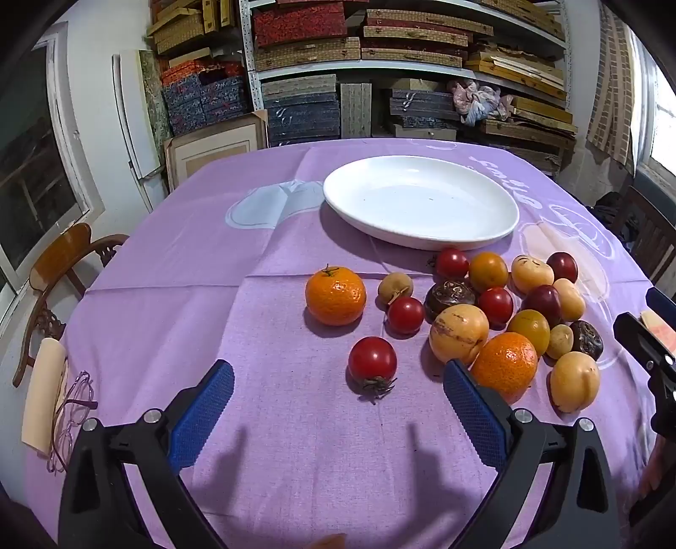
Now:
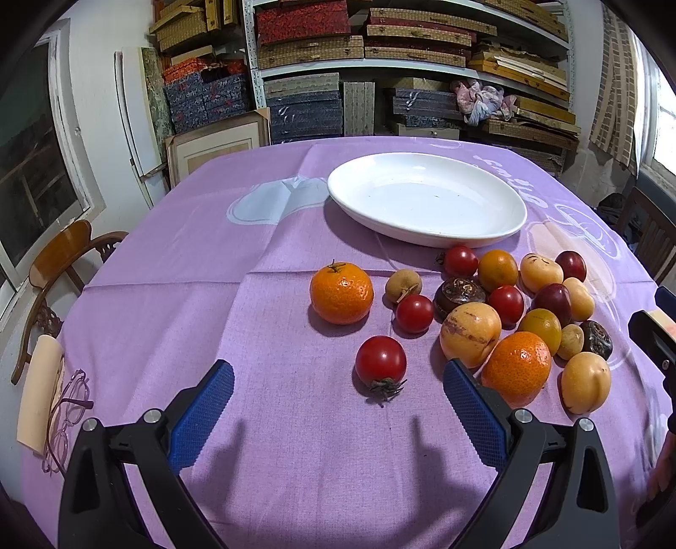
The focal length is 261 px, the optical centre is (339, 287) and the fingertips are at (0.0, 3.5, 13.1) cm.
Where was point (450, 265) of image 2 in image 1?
[442, 267]
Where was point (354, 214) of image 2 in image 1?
[348, 218]
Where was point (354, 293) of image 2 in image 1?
[347, 296]
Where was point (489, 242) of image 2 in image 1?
[480, 244]
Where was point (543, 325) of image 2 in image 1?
[531, 326]
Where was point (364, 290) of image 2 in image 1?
[357, 293]
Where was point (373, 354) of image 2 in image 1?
[365, 354]
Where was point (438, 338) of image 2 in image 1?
[428, 339]
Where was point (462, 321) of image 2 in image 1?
[450, 322]
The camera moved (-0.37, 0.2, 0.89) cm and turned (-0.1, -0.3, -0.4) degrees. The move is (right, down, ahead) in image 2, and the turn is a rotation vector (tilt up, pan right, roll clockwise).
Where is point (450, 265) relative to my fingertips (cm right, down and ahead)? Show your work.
In image 1: (442, 267)
Lens distortion: small
Corrected for the turn = (442, 267) rotated by (0.1, 0.3, 0.4) degrees = (444, 267)
Shift in x = 444 - 450 = -6 px, too small to triangulate
Estimated depth ~ 21.1 cm
Right of the camera ~ 9.7 cm
Down from the camera ~ -1.9 cm
Offset = (right, down, depth) - fingertips = (9.7, -1.9, 21.1) - (0.0, 3.5, 13.1) = (9.7, -5.4, 8.0) cm
If I closed now, would that point be between the fingertips? no
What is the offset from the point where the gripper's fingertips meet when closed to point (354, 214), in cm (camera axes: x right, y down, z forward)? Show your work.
In image 1: (348, 218)
Lens distortion: small
Corrected for the turn = (348, 218) rotated by (0.1, 0.3, 0.4) degrees = (350, 218)
Shift in x = 350 - 354 = -4 px, too small to triangulate
Estimated depth ~ 25.6 cm
Right of the camera ~ 1.5 cm
Down from the camera ~ -7.4 cm
Offset = (right, down, depth) - fingertips = (1.5, -7.4, 25.6) - (0.0, 3.5, 13.1) = (1.5, -10.9, 12.5) cm
If I closed now, would that point be between the fingertips? no
